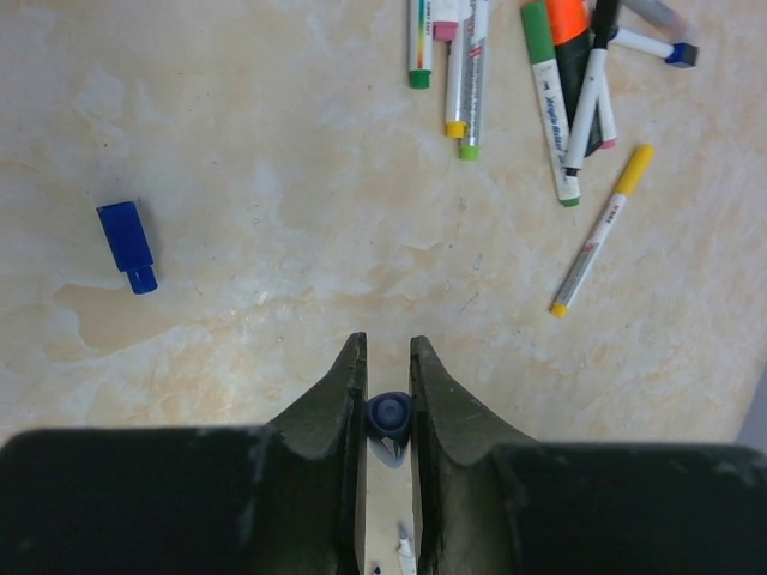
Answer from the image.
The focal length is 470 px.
Input: length the blue cap at (121, 222) please
In m, please.
Output: 0.034 m
Input: Which one is closer to the lens, the orange-ended highlighter or the yellow cap at (640, 161), in this image?
A: the orange-ended highlighter
B: the yellow cap
Output: A
Input: the depth at the blue cap at (121, 222)?
A: 0.055 m
B: 0.162 m
C: 0.279 m
D: 0.094 m
Output: B
